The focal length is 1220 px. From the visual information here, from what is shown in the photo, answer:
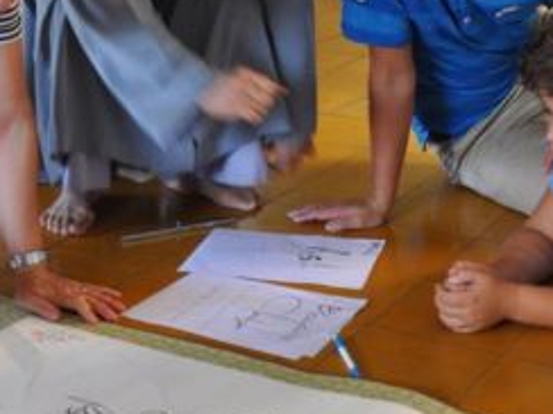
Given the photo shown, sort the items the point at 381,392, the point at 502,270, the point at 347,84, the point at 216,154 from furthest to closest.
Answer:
1. the point at 347,84
2. the point at 216,154
3. the point at 502,270
4. the point at 381,392

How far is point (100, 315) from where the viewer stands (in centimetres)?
177

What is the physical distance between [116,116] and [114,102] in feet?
0.09

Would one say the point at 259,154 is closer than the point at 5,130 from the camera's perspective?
No

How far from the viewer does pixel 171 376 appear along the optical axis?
5.19 feet

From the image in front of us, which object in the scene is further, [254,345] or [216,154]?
[216,154]

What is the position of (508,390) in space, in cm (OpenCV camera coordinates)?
(29, 23, 160)

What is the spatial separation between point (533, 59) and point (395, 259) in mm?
510

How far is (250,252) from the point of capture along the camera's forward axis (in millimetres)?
2055

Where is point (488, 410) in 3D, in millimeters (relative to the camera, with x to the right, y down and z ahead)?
(260, 250, 1545)

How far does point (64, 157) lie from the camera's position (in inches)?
87.6

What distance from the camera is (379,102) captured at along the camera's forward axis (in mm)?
2145

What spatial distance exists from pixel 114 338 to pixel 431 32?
2.66 feet

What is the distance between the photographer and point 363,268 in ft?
6.57

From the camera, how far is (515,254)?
1.89m

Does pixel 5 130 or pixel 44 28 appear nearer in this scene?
pixel 5 130

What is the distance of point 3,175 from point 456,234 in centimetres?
82

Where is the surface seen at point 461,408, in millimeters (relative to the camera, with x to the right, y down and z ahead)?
(227, 248, 1548)

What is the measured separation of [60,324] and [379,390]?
0.48 m

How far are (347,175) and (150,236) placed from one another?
516 millimetres

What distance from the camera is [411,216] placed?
7.39 ft

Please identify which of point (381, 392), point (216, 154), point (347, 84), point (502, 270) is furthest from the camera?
point (347, 84)

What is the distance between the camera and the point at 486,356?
5.56ft
